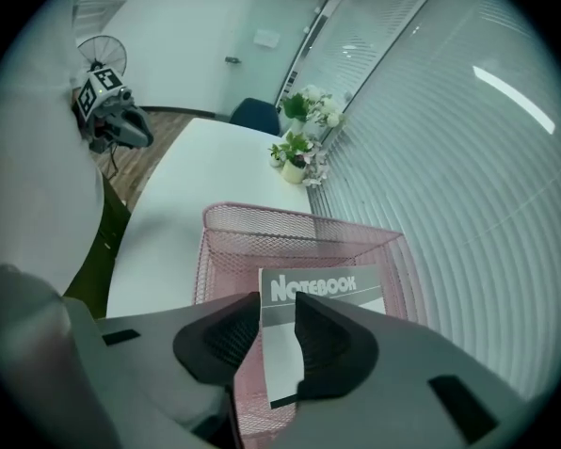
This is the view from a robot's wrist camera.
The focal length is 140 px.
Question: So how far is the notebook @ <325, 289> from the point at <180, 151>? (in cm) Use a full sentence.
Answer: A straight line from the notebook @ <325, 289> to the point at <180, 151> would be 67.7 cm long.

Question: How far does the notebook @ <325, 289> lie from the point of view of this shot? (in cm) Use a full sentence.
Answer: From where the picture was taken, the notebook @ <325, 289> is about 16.9 cm away.

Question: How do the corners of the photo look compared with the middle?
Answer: The corners are dark, while the middle is brighter.

Question: For this image, determine the depth of the point at <233, 174>. (in cm) Use a full sentence.
Answer: The camera sees the point at <233, 174> at a depth of 50.9 cm.

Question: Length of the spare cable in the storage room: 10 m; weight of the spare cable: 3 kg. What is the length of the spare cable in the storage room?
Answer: 10 m

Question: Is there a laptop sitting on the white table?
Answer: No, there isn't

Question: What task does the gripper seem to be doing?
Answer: It seems to be putting a notebook into a pink mesh basket or taking it out.

Question: Say which is nearer to the lens: the point at <215, 113> or the point at <180, 151>. Use a full sentence.
Answer: In the comparison between the point at <215, 113> and the point at <180, 151>, the closer to the camera is the point at <180, 151>.

